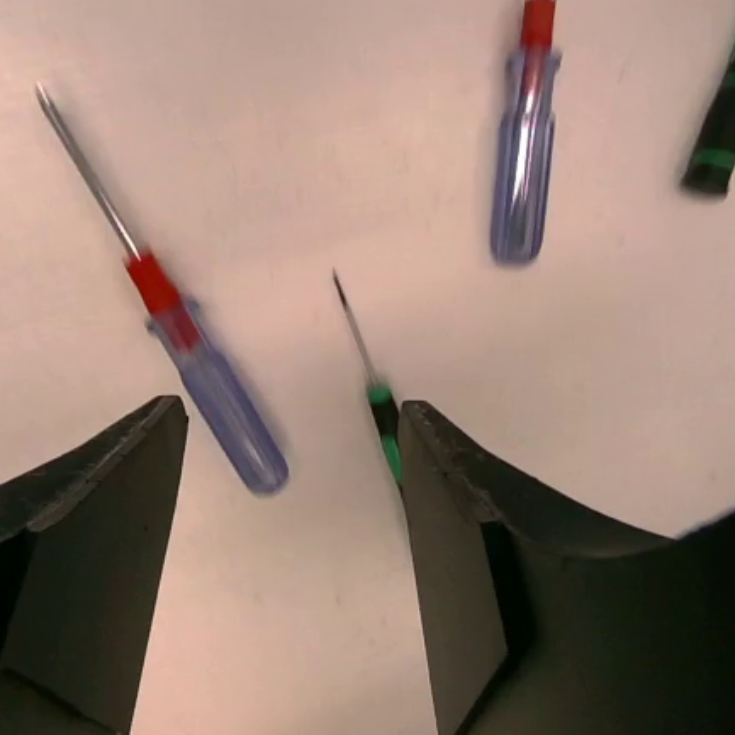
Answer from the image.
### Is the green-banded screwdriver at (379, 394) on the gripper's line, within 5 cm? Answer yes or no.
No

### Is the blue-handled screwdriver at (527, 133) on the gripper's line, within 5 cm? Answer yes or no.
No

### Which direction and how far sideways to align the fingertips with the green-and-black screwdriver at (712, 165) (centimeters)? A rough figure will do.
17 cm right

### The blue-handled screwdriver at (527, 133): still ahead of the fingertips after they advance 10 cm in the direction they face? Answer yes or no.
Yes

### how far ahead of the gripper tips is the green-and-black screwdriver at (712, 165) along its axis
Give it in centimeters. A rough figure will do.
15 cm

